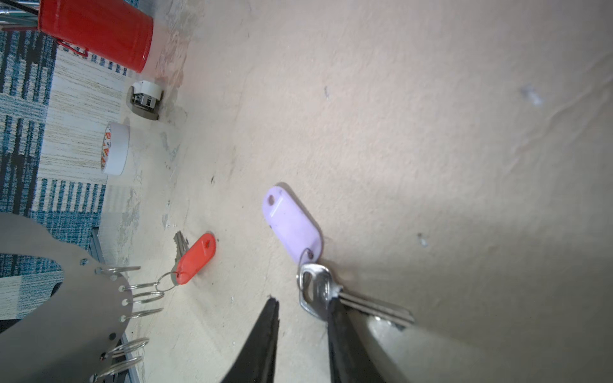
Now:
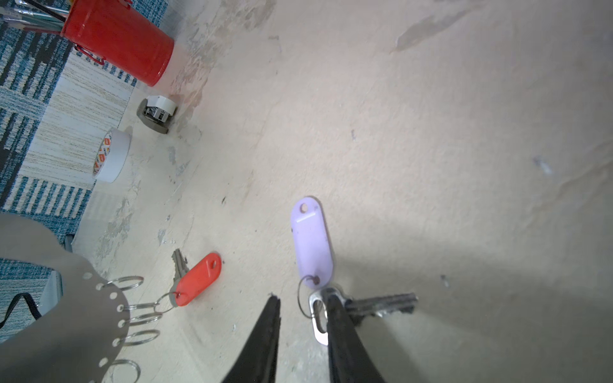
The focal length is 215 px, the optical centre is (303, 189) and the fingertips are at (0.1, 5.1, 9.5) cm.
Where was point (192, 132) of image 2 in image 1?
[178, 114]
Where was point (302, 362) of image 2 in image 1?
[292, 327]
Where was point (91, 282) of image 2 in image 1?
[89, 267]
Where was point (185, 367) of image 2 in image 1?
[197, 336]
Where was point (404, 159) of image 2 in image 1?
[378, 111]
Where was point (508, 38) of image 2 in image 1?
out of view
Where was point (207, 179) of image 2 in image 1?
[196, 160]
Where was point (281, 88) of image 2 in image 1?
[254, 52]
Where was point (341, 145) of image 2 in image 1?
[315, 105]
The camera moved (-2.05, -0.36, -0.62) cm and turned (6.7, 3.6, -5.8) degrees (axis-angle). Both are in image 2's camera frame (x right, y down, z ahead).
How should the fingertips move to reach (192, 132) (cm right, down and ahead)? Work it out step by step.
Match in image 1: (178, 114)
Lens distortion: small
Corrected for the turn = (178, 114) rotated by (-6.7, -3.6, 5.8) degrees = (171, 126)
Parallax in x = 171 - 192 = -21 px
Pixels from centre = 171 - 303 = -132 px
Depth = (focal length * move right - pixels from centre * move ahead) / parallax = (215 * (-2.05) - (-132) * (-0.62)) / (-21) = (-440.75 - 81.84) / (-21) = -522.59 / (-21) = 24.9 cm
Right of the camera: about -12.8 cm
Down from the camera: about -6.2 cm
From the fingertips = (right, down, depth) - fingertips = (-12.8, -6.2, 24.9) - (0.1, 5.1, 9.5) = (-12.9, -11.3, 15.4) cm
Between the fingers? no
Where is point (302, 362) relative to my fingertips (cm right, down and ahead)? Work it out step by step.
Match in image 1: (292, 327)
Lens distortion: small
Corrected for the turn = (292, 327) rotated by (-6.7, -3.6, 5.8) degrees = (260, 364)
Parallax in x = 260 - 302 = -42 px
Pixels from centre = 260 - 303 = -43 px
Depth = (focal length * move right - pixels from centre * move ahead) / parallax = (215 * (-2.05) - (-43) * (-0.62)) / (-42) = (-440.75 - 26.66) / (-42) = -467.41 / (-42) = 11.1 cm
Right of the camera: about 0.0 cm
Down from the camera: about 8.3 cm
From the fingertips = (right, down, depth) - fingertips = (0.0, 8.3, 11.1) - (0.1, 5.1, 9.5) = (-0.1, 3.2, 1.6) cm
Between the fingers? no
